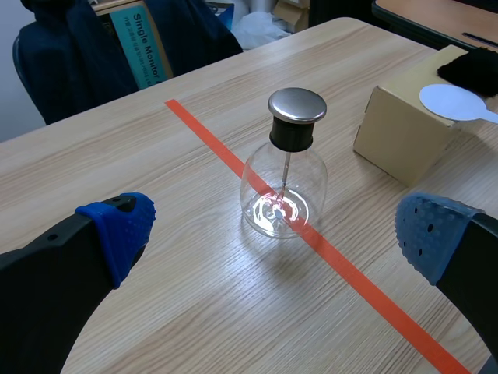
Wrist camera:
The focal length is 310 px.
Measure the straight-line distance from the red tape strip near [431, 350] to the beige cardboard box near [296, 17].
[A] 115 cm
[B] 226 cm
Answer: [B] 226 cm
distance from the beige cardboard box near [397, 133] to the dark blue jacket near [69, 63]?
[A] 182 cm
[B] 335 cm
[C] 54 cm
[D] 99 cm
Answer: [C] 54 cm
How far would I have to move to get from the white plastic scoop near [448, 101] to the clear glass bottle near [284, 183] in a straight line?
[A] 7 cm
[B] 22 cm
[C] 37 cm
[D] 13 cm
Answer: [B] 22 cm
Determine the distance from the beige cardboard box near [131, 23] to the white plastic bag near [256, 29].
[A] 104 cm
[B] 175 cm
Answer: [B] 175 cm
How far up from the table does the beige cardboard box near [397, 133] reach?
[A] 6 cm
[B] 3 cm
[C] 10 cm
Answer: [C] 10 cm
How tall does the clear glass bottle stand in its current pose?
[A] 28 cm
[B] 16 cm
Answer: [B] 16 cm
